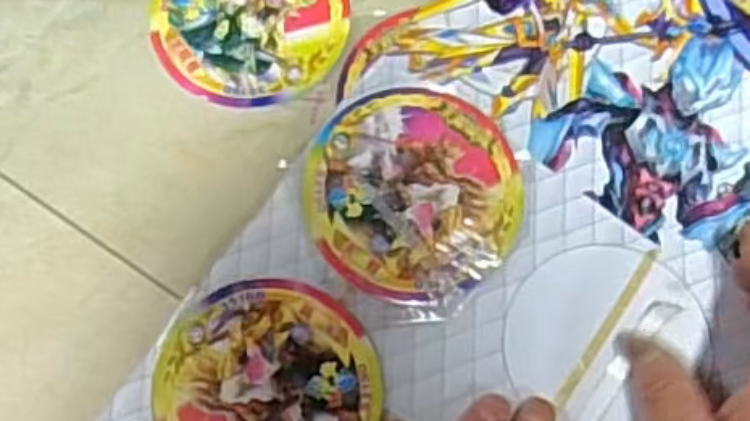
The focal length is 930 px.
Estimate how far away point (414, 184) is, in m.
0.417
